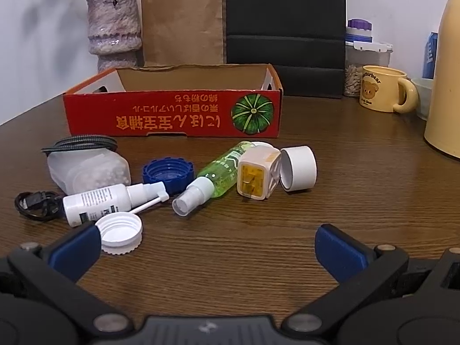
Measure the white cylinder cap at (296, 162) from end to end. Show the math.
Actual size ≈ 4.3 cm
Edges: (295, 146), (300, 189)
Size in pixels = √((300 − 295)² + (189 − 146)²) = 43 px
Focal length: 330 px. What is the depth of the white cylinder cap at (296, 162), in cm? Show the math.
Distance = focal length × actual size ÷ size in pixels = 330 × 4.3 ÷ 43 = 33.0 cm
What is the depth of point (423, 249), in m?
0.232
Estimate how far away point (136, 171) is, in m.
0.389
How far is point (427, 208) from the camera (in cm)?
28.6
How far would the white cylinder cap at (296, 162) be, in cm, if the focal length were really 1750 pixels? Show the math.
Distance = focal length × actual size ÷ size in pixels = 1750 × 4.3 ÷ 43 = 175.0 cm
